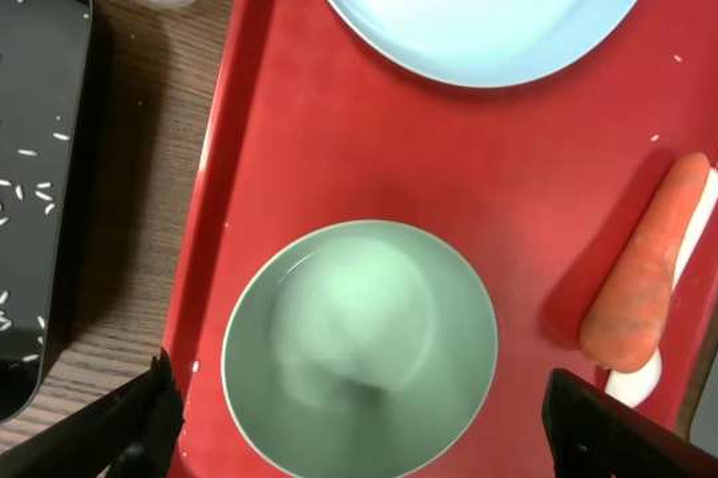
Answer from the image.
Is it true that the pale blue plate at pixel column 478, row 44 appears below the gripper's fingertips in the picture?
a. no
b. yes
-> a
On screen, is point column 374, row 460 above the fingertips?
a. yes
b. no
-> b
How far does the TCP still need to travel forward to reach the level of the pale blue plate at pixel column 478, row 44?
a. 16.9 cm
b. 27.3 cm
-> a
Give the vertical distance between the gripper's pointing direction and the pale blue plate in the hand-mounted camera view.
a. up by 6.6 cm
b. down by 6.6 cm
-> a
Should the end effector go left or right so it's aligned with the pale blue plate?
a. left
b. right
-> b
